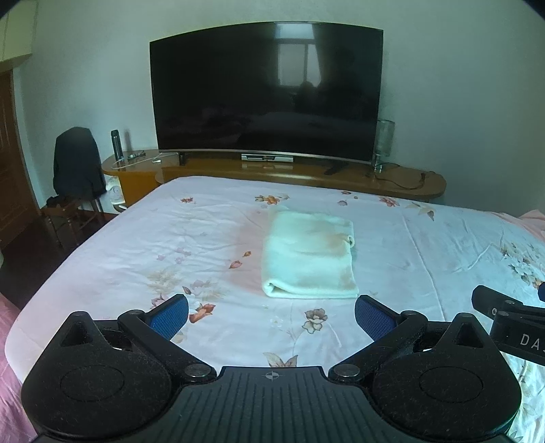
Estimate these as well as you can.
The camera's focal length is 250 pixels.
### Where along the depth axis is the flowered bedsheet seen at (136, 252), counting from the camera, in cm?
52.3

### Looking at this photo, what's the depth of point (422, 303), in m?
0.419

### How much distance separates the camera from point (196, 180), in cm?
85.9

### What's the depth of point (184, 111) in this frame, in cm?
120.3

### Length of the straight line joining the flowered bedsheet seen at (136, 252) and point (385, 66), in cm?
145.8

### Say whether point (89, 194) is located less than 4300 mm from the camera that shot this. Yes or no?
yes

